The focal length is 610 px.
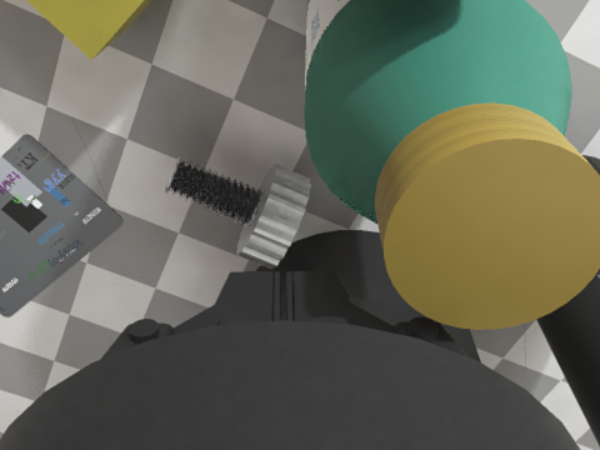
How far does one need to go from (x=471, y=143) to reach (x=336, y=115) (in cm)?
3.8

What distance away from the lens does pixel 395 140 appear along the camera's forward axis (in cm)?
9.5

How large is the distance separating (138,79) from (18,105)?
0.050 m

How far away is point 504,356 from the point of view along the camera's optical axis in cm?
29.6

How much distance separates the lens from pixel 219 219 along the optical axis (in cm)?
26.0

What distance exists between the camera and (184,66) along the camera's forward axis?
22.7 centimetres

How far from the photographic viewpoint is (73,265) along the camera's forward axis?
27.2cm

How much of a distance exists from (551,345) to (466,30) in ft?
0.420

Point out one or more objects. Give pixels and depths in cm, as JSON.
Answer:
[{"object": "card", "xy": [18, 228], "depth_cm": 26.3}, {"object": "bolt", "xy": [254, 209], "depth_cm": 22.8}, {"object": "bottle", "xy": [465, 173], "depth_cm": 7.7}]

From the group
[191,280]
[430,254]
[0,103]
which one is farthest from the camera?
[191,280]

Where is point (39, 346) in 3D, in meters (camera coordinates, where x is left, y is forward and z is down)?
(0.130, 0.299, 0.061)

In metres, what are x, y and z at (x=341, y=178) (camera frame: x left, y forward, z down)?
(-0.008, 0.114, -0.009)

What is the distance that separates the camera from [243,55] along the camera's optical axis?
22.4 centimetres

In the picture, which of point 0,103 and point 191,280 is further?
point 191,280

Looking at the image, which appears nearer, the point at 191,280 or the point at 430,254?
the point at 430,254

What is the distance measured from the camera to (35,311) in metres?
0.287

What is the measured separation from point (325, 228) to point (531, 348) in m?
0.118

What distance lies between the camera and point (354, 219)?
259mm
